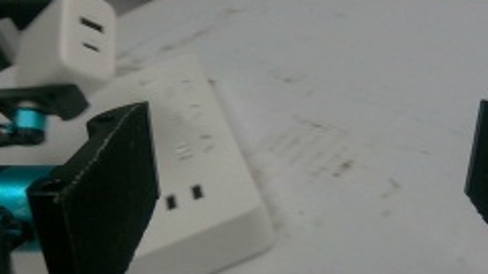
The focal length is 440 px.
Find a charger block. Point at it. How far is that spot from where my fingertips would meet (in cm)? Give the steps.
Where the fingertips would meet: pixel (312, 177), depth: about 11.2 cm
Charger block: pixel (67, 37), depth: about 20.1 cm
Forward = object depth - fingertip depth = 20.1 - 11.2 = 8.9 cm
Right of the fingertips: about -10.6 cm
Down from the fingertips: about -6.0 cm
Distance = sqrt(forward^2 + right^2 + down^2) = sqrt(8.9^2 + (-10.6)^2 + (-6.0)^2) = 15.1 cm
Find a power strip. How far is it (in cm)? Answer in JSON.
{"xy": [204, 204], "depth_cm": 21.5}
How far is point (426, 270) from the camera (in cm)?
19.3
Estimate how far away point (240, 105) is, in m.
0.345
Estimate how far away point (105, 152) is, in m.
0.085
